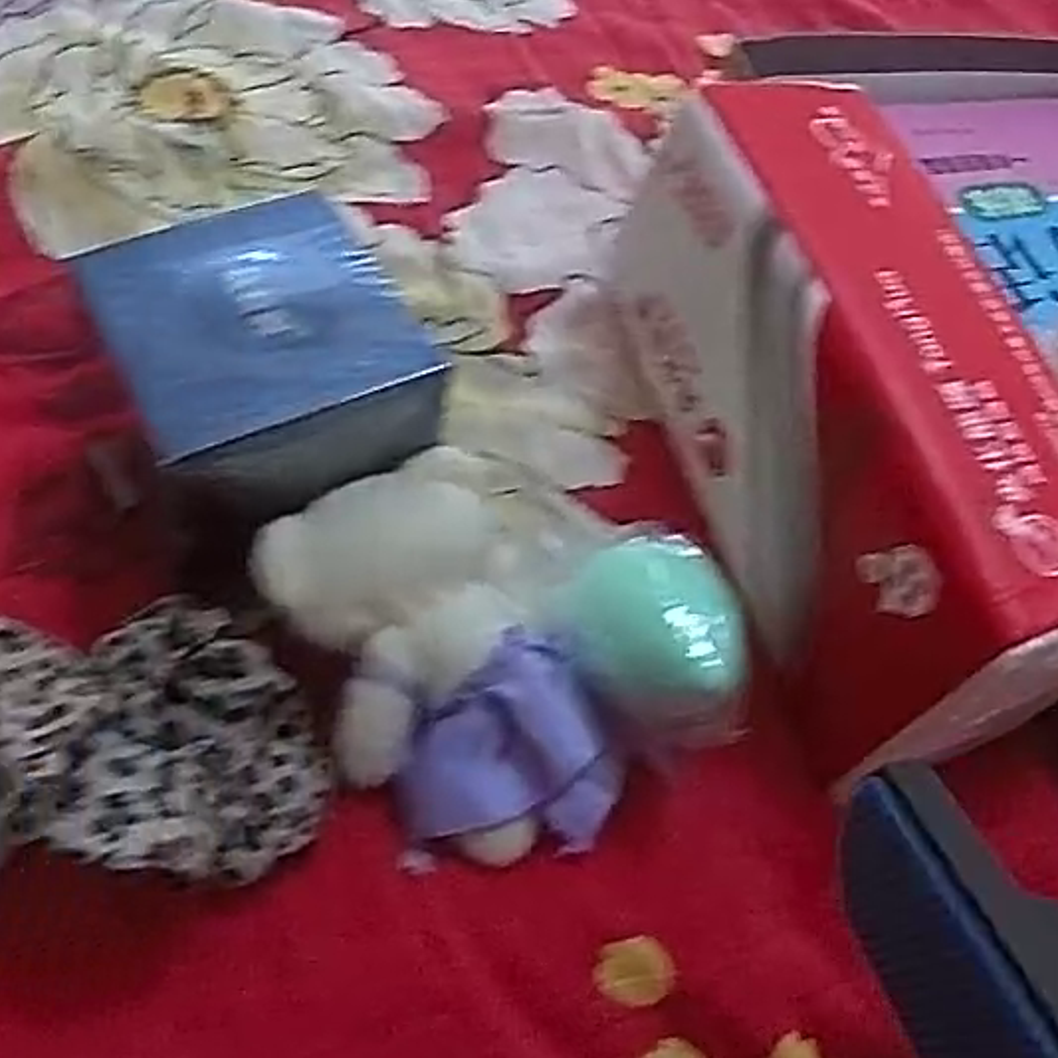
Input: Listing the red tissue pack and the leopard-print scrunchie by position from left to right, someone accidentally reversed the order. Which ended up last, the leopard-print scrunchie or the red tissue pack?
Output: The leopard-print scrunchie.
Input: To crop away whatever lies beyond the leopard-print scrunchie, on the side opposite the red tissue pack, which edge of the image would you trim, right or left?
Output: Left.
